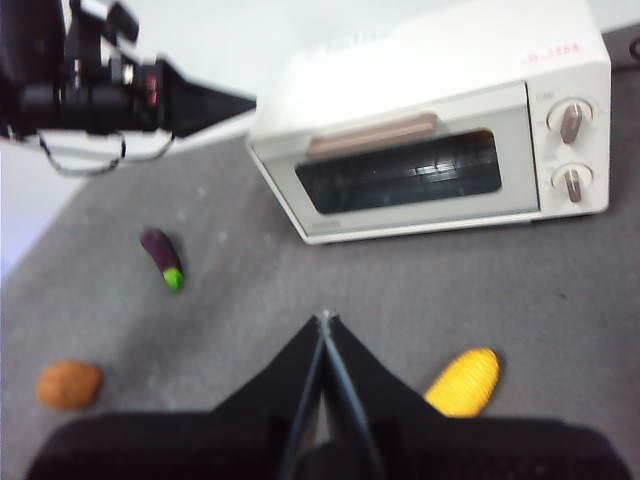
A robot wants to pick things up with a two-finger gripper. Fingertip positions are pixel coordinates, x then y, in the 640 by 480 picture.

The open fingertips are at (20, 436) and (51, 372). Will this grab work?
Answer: No

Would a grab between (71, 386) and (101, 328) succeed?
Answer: No

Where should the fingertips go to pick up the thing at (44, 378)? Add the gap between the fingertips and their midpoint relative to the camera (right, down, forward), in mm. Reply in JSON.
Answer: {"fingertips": [[53, 422], [82, 359]], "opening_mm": 90, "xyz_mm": [-339, 198, 593]}

